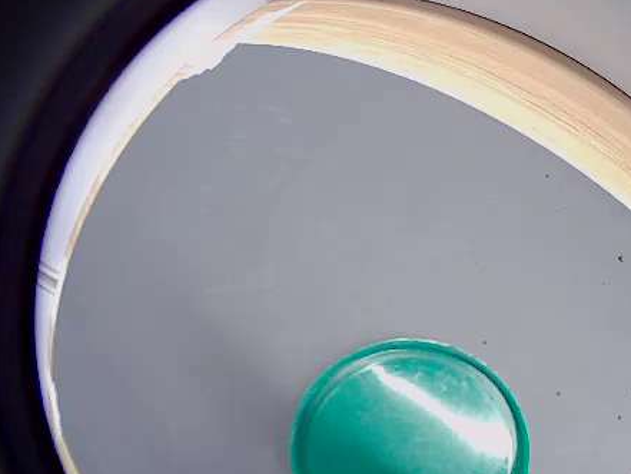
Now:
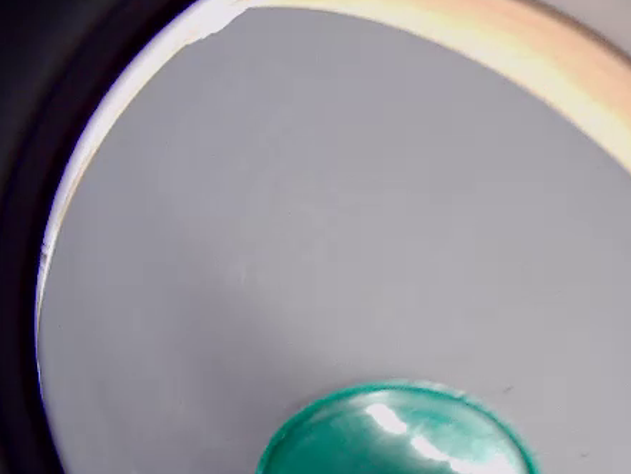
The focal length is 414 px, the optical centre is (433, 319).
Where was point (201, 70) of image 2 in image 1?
[205, 109]
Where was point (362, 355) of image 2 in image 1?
[372, 327]
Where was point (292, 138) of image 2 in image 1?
[301, 169]
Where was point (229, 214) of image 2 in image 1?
[257, 231]
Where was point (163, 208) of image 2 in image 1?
[195, 230]
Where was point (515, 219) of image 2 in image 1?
[479, 216]
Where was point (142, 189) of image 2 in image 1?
[169, 216]
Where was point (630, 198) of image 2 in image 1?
[575, 188]
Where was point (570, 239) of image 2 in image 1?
[524, 227]
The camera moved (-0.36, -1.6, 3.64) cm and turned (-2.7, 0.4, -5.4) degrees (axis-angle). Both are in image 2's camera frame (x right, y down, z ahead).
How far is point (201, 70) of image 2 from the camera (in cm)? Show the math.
Match in image 1: (205, 109)
Lens distortion: too large to triangulate
Depth by eye ≈ 11.9 cm
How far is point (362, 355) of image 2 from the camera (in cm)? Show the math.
Match in image 1: (372, 327)
Lens distortion: small
Without the rotation = (372, 327) rotated by (2.7, -0.4, 5.4) degrees = (369, 302)
Shift in y = 302 - 355 = -53 px
Pixels from centre = 302 - 319 = -17 px
Depth = (focal length * move down - pixels from centre * move ahead) / shift = (414 * (-1.6) - (-17) * 3.64) / (-53) = (-662.4 - (-61.88)) / (-53) = -600.52 / (-53) = 11.3 cm
